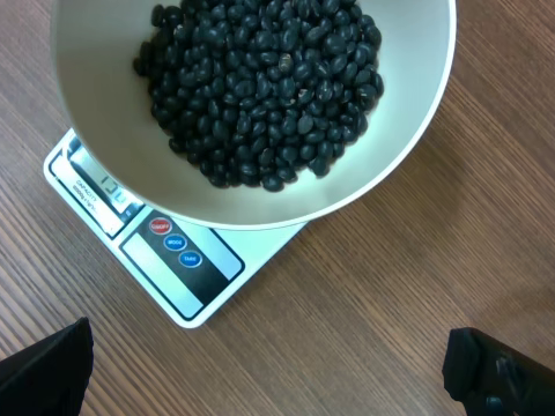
Operator: I'm trying to tell which is farther from the camera, point x=248, y=173 or point x=56, y=380.
Robot: Point x=248, y=173
Operator: I'm trying to tell which is farther from the camera, point x=332, y=83 or point x=420, y=310.
Robot: Point x=420, y=310
Operator: I'm trying to tell which is farther from the camera, point x=207, y=238 or point x=65, y=108.
Robot: Point x=207, y=238
Operator: Depth to point x=31, y=306, please.
Robot: 10.3 inches
